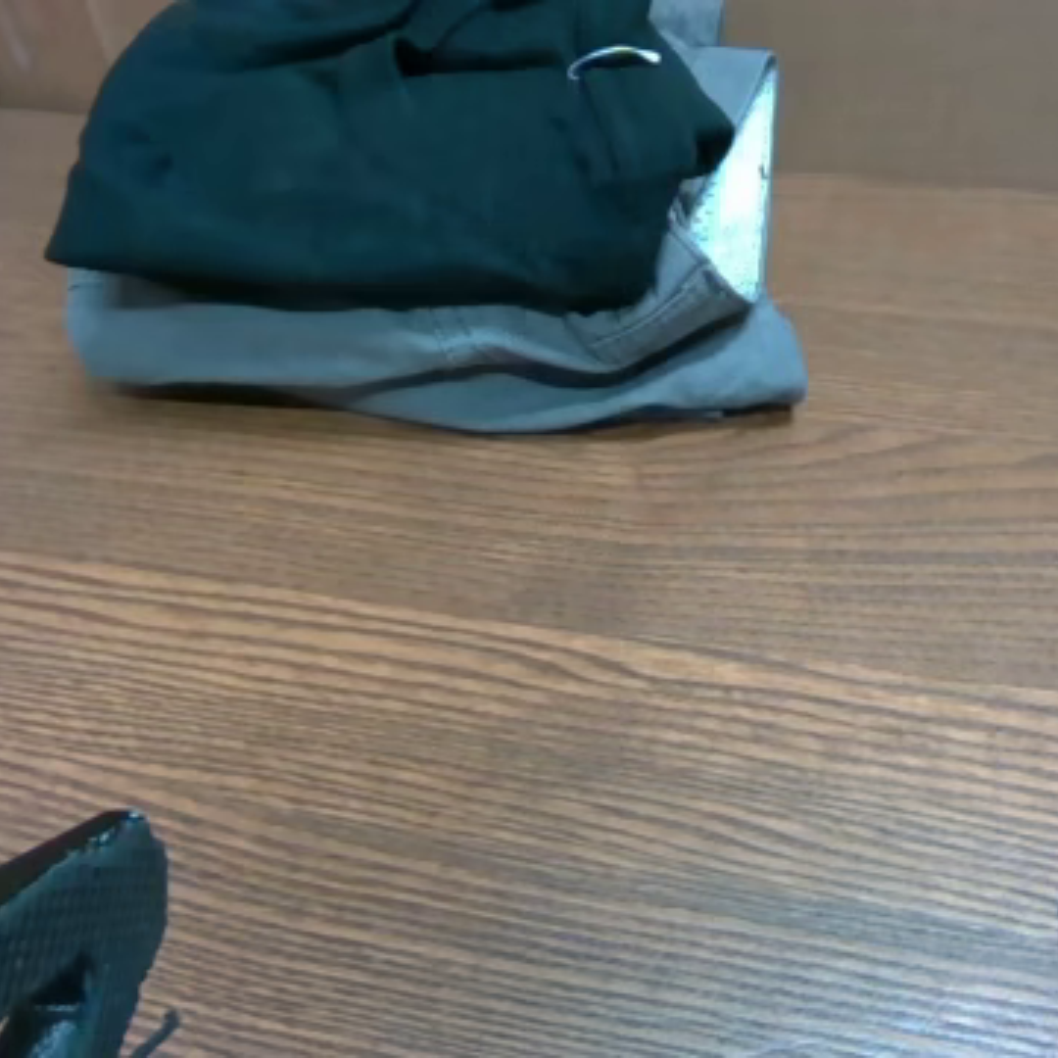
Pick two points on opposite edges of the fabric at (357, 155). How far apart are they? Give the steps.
Real span ≈ 21.7 cm
Opposite edges: (80, 155), (724, 155)
Span in pixels = 724 - 80 = 644 px
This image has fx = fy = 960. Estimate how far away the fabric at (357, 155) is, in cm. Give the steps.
Distance from the camera = focal length · real span / span in pixels = 960 · 21.7 / 644 = 32.3 cm
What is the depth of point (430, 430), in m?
0.355
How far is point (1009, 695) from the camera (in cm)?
26.5
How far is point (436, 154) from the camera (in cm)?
32.1
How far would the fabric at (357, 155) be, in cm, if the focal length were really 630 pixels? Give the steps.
Distance from the camera = focal length · real span / span in pixels = 630 · 21.7 / 644 = 21.2 cm
